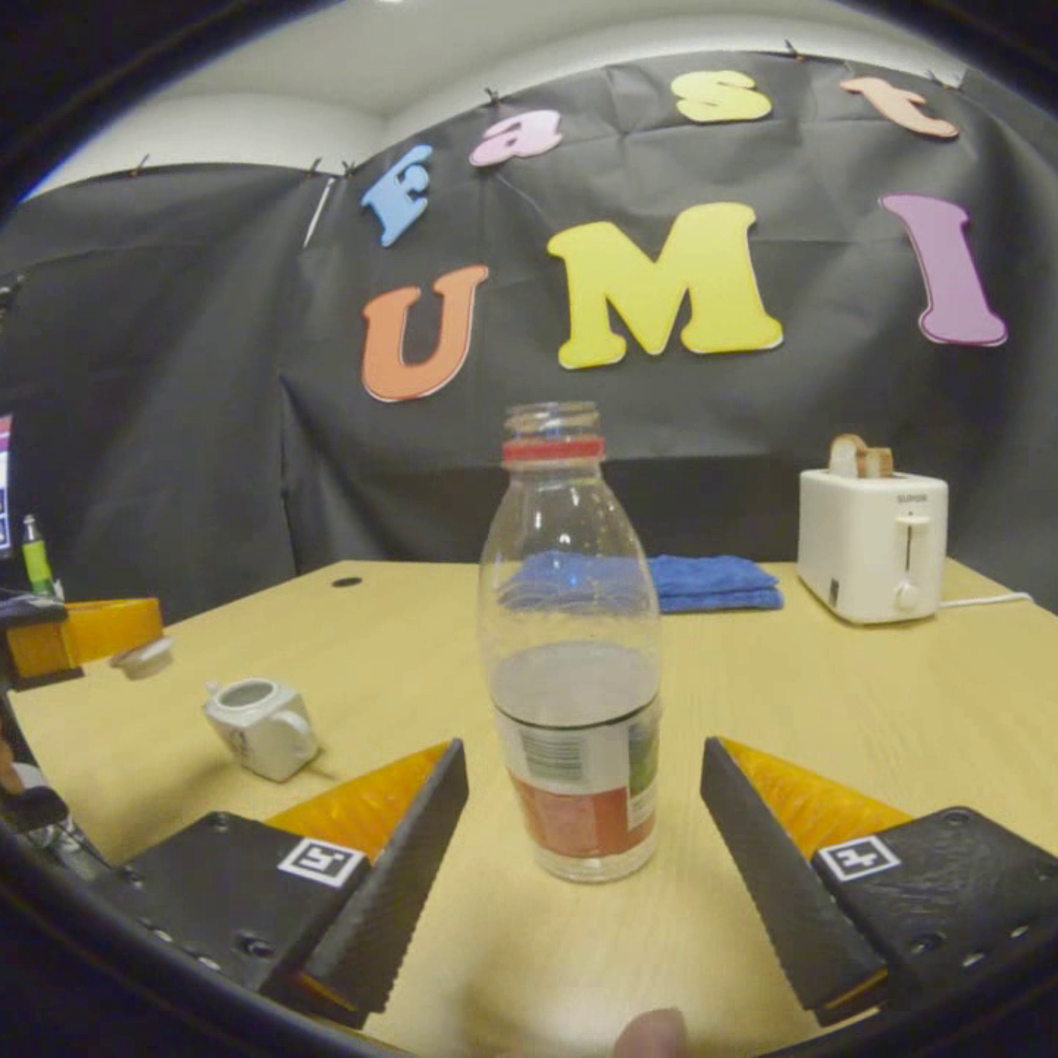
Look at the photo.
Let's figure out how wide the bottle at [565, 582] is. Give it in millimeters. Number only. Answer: 56
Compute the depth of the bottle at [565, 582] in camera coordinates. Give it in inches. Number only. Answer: 5.2
